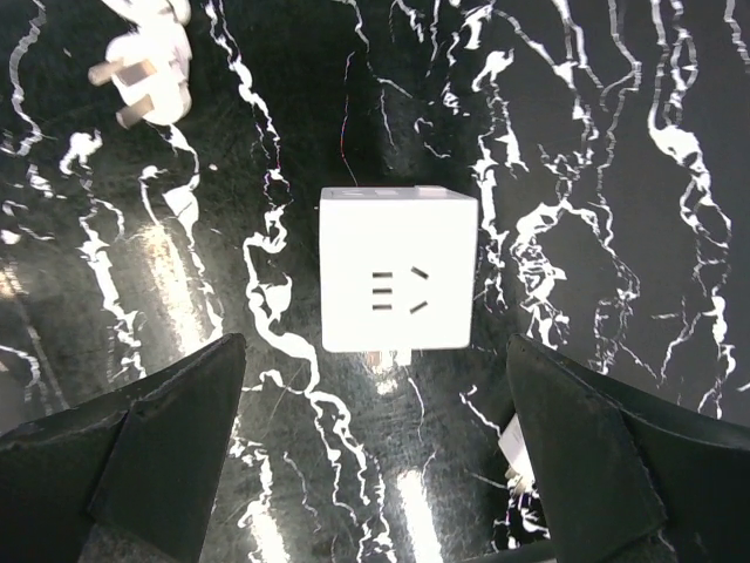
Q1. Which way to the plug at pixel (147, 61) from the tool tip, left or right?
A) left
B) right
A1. A

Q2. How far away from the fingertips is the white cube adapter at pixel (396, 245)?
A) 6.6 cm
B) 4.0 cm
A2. B

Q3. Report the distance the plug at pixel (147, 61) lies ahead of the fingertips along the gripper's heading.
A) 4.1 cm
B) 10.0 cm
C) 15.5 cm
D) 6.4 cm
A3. B

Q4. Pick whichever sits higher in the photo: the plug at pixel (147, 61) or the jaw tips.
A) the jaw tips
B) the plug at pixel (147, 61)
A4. B

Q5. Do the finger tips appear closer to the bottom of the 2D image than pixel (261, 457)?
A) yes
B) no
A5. B

